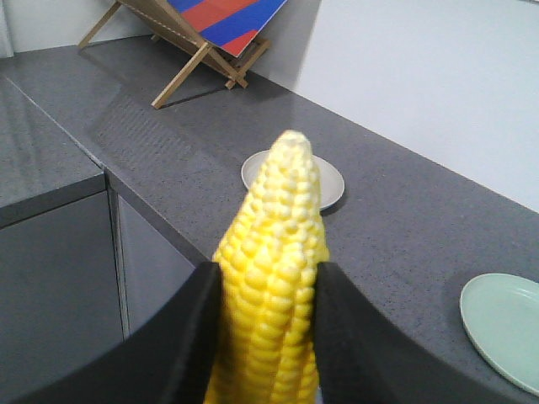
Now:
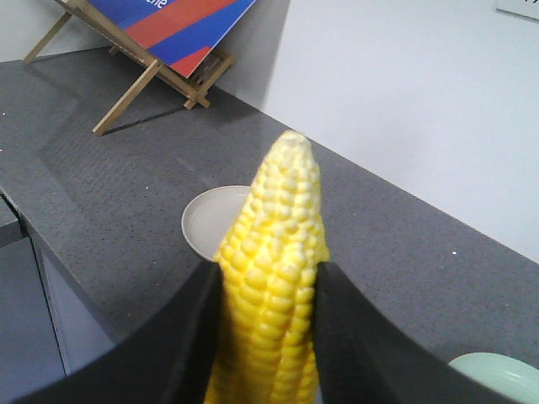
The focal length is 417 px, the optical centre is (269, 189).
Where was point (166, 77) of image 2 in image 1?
[212, 59]
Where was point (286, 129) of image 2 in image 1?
[317, 107]
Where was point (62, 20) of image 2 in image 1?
[112, 9]
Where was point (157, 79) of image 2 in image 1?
[202, 62]
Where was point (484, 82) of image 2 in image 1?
[500, 58]
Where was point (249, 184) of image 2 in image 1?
hidden
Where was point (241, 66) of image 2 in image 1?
[275, 51]
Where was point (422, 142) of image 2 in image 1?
[443, 113]
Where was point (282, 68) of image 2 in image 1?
[315, 51]
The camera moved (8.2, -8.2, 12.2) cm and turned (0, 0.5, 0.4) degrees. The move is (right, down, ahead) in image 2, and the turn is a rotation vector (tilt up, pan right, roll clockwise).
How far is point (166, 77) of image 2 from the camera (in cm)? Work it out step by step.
Match in image 1: (212, 59)
Lens distortion: small
Without the rotation = (212, 59) rotated by (0, -0.5, -0.4) degrees = (207, 59)
Parallax in x = 207 - 166 = 41 px
Pixels from centre = 207 - 269 = -62 px
Depth = (focal length * move right - pixels from centre * move ahead) / parallax = (417 * 8.2 - (-62) * 12.2) / 41 = (3419.4 - (-756.4)) / 41 = 4175.8 / 41 = 101.8 cm
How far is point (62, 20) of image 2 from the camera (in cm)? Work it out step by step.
Match in image 1: (112, 9)
Lens distortion: small
Without the rotation = (112, 9) rotated by (0, -0.5, -0.4) degrees = (107, 10)
Parallax in x = 107 - 62 = 45 px
Pixels from centre = 107 - 269 = -162 px
Depth = (focal length * move right - pixels from centre * move ahead) / parallax = (417 * 8.2 - (-162) * 12.2) / 45 = (3419.4 - (-1976.4)) / 45 = 5395.8 / 45 = 119.9 cm
